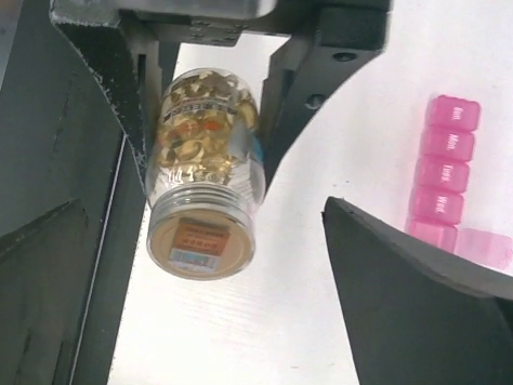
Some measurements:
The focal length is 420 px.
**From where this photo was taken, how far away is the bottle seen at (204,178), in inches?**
6.3 in.

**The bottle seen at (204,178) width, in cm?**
5.0 cm.

